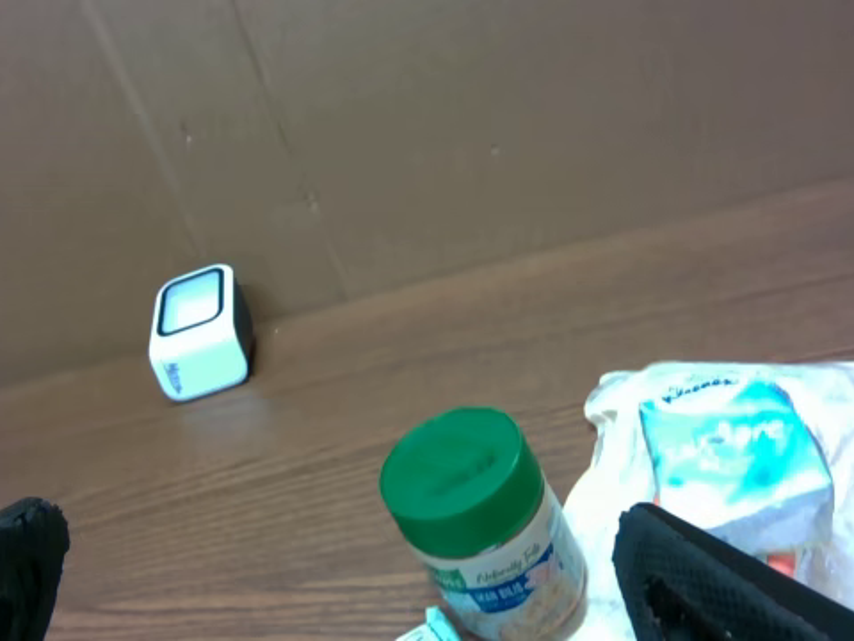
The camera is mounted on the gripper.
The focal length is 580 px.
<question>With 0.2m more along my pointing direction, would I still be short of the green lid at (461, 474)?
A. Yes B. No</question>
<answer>B.</answer>
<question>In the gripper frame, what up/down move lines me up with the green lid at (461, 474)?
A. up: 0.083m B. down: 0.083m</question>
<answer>B.</answer>
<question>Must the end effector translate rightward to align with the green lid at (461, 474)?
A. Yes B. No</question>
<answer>A.</answer>
